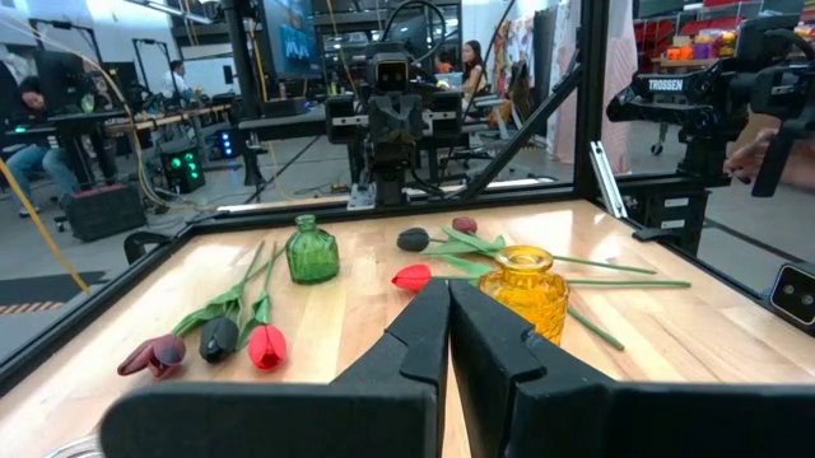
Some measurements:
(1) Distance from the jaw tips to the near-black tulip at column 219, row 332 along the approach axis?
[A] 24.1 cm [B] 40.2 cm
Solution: A
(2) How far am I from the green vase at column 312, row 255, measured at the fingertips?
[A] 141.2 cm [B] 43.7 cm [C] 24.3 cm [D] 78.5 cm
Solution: B
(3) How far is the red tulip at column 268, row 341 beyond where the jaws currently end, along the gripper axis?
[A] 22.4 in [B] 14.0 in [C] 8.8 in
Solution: C
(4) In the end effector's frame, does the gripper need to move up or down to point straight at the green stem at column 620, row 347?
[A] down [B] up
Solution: A
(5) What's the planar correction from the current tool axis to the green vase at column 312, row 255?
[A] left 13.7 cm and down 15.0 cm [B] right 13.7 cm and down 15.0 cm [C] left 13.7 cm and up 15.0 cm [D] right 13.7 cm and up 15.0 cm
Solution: A
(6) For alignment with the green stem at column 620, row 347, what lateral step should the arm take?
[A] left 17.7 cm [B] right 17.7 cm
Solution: B
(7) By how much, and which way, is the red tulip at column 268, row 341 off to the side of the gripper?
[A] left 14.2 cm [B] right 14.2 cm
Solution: A
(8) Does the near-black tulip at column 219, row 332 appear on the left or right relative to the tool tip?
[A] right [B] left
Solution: B
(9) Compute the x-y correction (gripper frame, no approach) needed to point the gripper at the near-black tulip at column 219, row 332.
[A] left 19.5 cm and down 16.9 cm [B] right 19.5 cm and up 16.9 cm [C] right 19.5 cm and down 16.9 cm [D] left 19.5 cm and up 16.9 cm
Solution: A
